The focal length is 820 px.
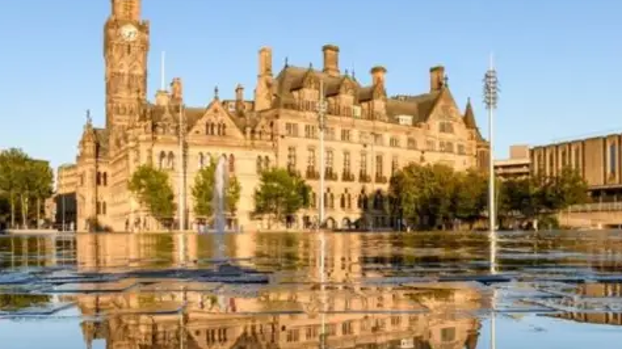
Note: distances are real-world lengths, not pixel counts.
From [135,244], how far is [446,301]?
2640 centimetres

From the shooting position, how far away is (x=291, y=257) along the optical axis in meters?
19.2

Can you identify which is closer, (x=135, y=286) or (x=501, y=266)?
(x=135, y=286)

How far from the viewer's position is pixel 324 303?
8.02 m

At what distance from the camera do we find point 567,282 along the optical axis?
1121 cm

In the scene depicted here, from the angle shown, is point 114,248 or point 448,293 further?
point 114,248

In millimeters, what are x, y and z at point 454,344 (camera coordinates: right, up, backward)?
(986, -1168, -5734)

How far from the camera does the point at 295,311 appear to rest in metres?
7.35

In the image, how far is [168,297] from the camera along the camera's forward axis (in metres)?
8.84

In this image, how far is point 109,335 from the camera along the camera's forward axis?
6.09 meters

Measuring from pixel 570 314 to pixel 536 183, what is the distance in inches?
2976

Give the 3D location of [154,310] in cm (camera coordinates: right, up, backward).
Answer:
(-143, -124, -748)

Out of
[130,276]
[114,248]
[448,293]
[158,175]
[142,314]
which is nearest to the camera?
[142,314]

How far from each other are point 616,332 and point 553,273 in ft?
22.6

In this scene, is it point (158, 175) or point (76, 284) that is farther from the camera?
point (158, 175)

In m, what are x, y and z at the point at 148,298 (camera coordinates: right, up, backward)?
(-1.71, -1.31, -8.65)

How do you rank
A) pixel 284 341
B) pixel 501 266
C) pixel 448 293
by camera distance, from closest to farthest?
pixel 284 341 < pixel 448 293 < pixel 501 266

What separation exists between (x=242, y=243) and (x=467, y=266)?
66.3 feet

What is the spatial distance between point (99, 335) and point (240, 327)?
3.59 ft

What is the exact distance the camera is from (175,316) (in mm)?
7059

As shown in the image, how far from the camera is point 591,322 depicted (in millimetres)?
7063

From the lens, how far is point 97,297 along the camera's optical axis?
8.99 meters

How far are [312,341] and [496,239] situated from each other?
36671 millimetres
